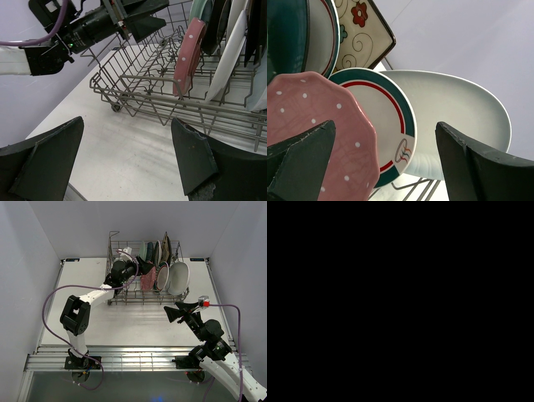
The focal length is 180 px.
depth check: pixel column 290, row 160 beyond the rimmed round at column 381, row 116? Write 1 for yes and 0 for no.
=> 0
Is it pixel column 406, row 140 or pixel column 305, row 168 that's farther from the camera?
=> Pixel column 406, row 140.
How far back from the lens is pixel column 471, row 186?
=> 8.3 cm.
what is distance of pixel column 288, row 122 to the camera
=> 23.0 cm.
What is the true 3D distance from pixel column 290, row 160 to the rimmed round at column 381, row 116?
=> 21.5 cm.
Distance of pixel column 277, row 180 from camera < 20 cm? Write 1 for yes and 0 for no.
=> 1
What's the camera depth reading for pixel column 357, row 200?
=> 21.2 cm.
